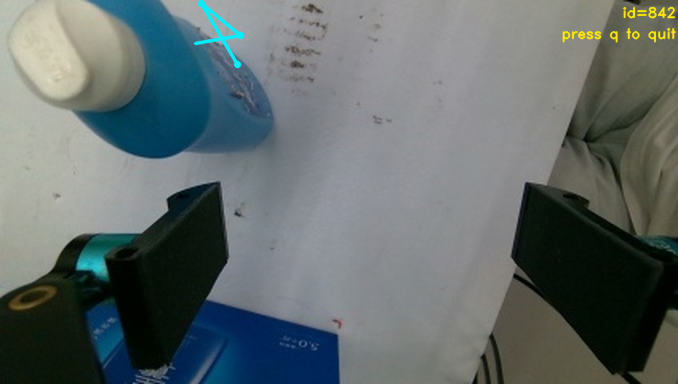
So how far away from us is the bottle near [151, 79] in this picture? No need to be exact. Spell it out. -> One hundred seventeen millimetres.
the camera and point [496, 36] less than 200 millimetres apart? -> Nope.
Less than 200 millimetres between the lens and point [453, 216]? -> Nope.
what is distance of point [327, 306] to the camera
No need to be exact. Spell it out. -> Three hundred nineteen millimetres.
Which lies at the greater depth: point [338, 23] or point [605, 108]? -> Point [605, 108].
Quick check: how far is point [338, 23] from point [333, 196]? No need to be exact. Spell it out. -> One hundred forty-one millimetres.
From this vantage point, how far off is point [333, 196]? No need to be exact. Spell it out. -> Three hundred two millimetres.
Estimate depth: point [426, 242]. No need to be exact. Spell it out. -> Three hundred eleven millimetres.
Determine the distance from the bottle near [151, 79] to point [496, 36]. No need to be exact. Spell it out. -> Two hundred sixty-nine millimetres.
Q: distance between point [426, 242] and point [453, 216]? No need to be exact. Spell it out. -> Thirty-three millimetres.
